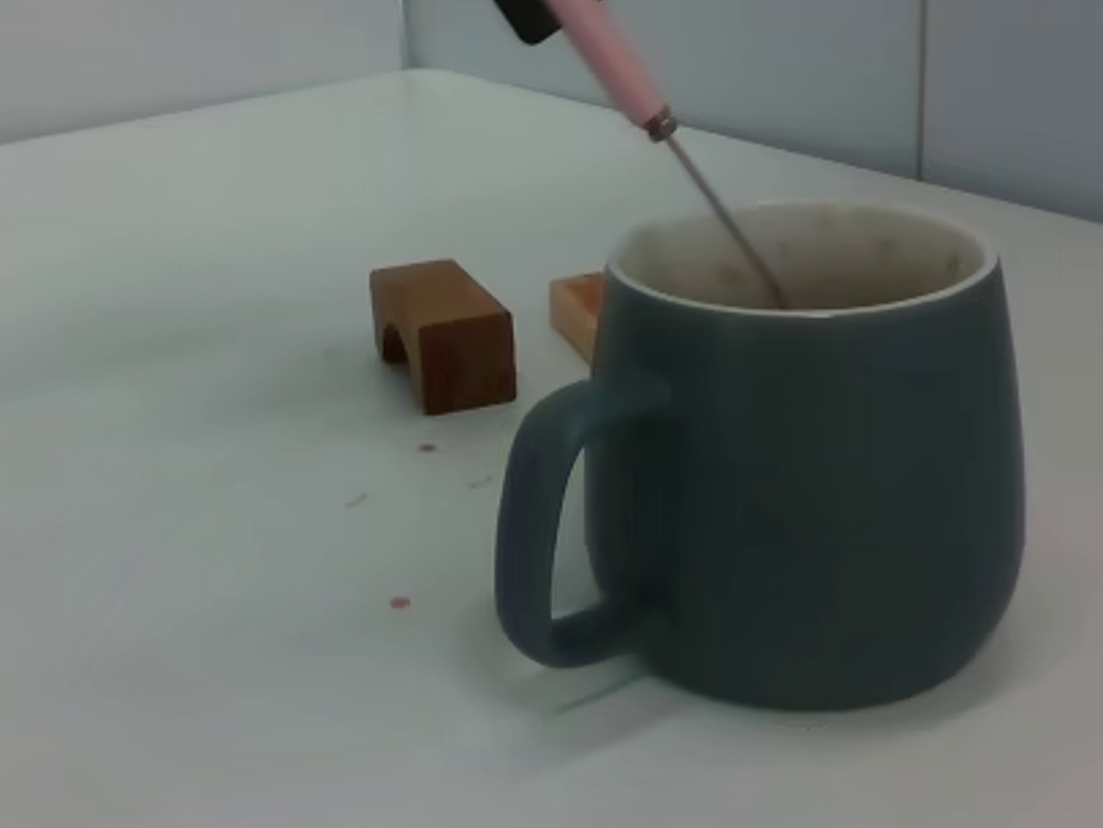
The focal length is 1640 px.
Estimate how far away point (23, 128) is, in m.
0.910
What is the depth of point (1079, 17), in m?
0.626
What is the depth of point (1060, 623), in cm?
37.0
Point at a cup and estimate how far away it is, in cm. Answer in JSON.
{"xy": [805, 476], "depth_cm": 32.0}
